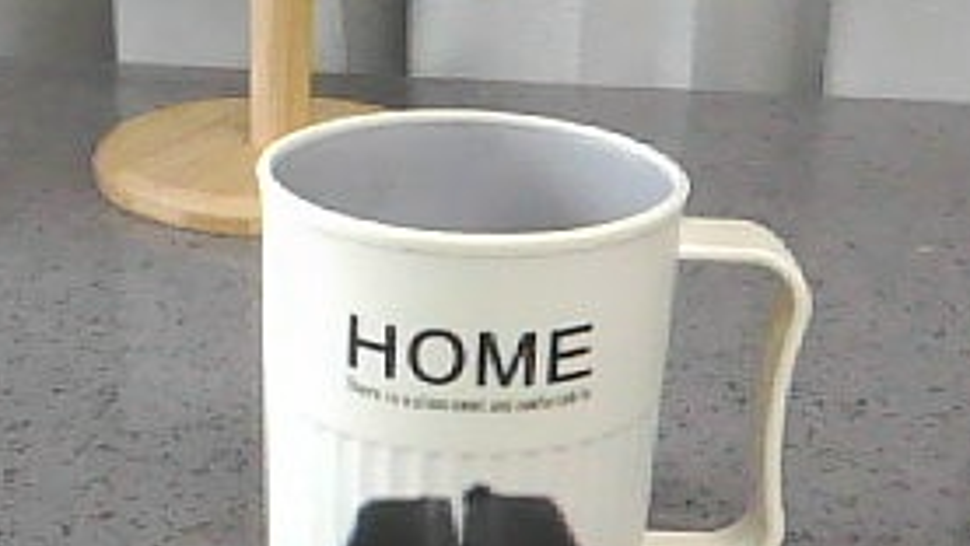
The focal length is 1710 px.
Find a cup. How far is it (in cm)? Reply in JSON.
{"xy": [467, 264], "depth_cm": 29.3}
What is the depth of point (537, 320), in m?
0.30
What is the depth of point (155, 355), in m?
0.47
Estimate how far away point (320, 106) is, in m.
0.67
